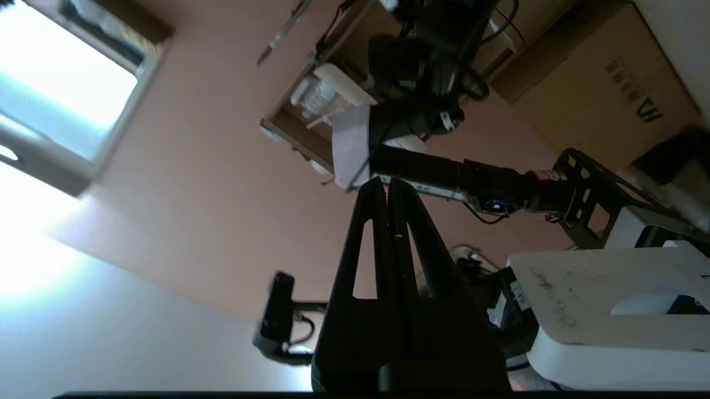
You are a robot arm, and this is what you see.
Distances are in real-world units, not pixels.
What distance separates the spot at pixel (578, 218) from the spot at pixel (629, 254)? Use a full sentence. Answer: Taking depth into account, the spot at pixel (578, 218) and the spot at pixel (629, 254) are 8.8 inches apart.
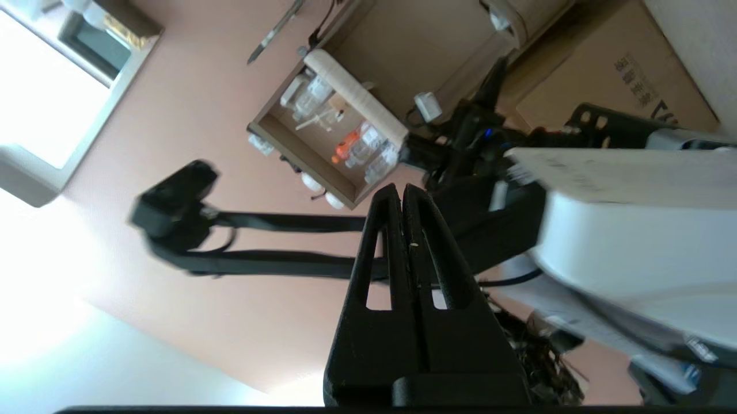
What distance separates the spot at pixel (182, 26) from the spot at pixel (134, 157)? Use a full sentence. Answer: Taking depth into account, the spot at pixel (182, 26) and the spot at pixel (134, 157) are 23.1 inches apart.
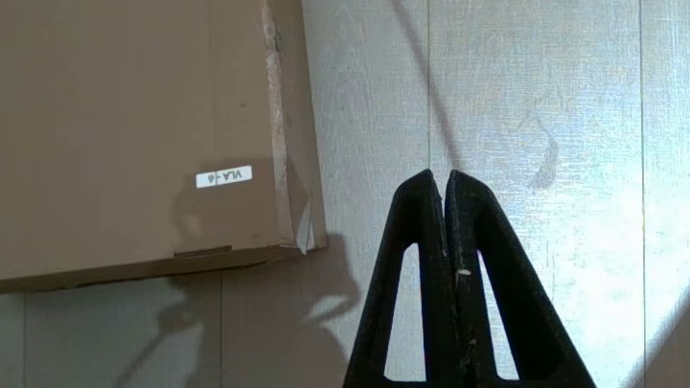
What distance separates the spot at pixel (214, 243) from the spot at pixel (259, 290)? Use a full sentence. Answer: Taking depth into account, the spot at pixel (214, 243) and the spot at pixel (259, 290) are 7.4 inches apart.
